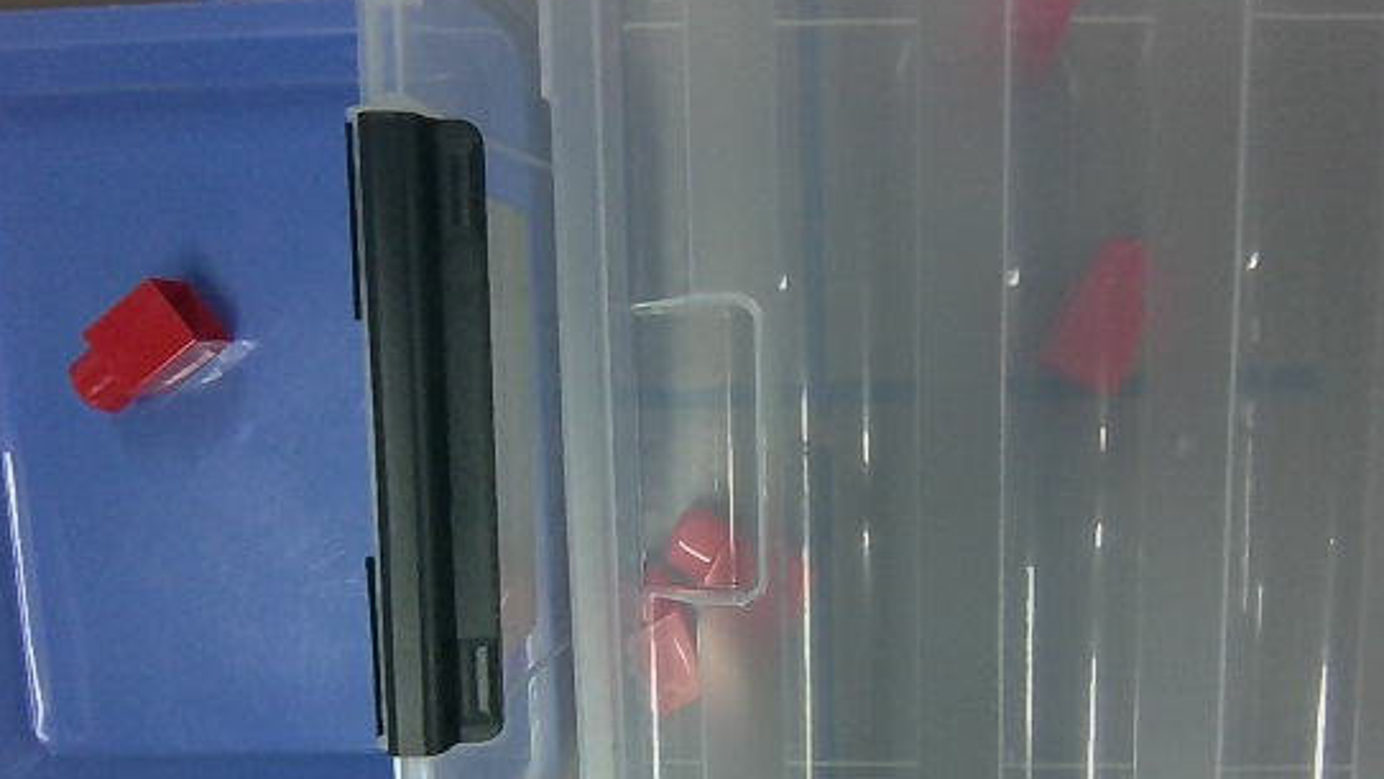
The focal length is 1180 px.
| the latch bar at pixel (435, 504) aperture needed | 3.1 cm. |
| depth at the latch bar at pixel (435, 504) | 31.8 cm. |
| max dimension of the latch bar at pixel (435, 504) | 16.9 cm. |
